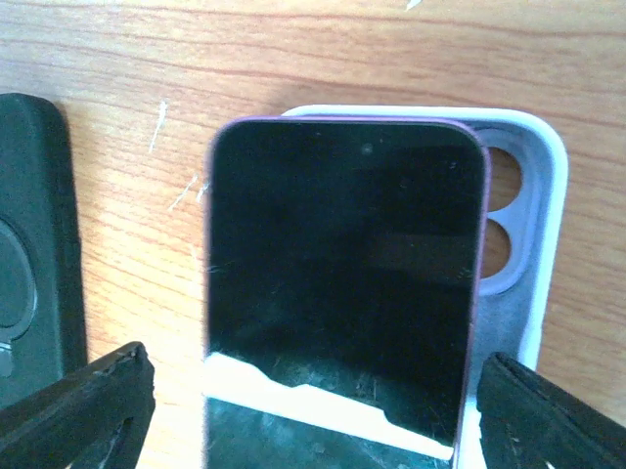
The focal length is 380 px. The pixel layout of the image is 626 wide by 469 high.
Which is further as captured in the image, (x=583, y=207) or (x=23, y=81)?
(x=23, y=81)

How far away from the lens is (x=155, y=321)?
149 mm

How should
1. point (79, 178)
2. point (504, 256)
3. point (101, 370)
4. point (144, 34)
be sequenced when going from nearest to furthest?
point (101, 370), point (504, 256), point (144, 34), point (79, 178)

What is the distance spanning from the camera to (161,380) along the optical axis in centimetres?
15.2

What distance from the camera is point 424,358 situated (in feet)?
0.304

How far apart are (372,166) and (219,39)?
7.2 cm

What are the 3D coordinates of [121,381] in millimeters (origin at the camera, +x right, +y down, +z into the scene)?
(-42, 33, 84)

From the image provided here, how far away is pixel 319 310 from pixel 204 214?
5.8 cm

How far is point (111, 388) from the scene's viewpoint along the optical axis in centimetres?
8.0

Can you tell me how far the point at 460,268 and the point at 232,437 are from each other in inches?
3.21

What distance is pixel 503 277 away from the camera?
0.099 meters

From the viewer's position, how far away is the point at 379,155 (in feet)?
0.298

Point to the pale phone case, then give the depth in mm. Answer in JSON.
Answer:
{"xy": [533, 224], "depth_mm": 95}

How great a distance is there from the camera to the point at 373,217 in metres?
0.093

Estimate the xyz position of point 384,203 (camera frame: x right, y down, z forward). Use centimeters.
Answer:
(1.7, -0.7, 9.2)

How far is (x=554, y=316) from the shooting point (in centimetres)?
9.6

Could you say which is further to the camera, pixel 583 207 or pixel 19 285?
pixel 19 285

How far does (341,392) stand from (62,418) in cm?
6.2
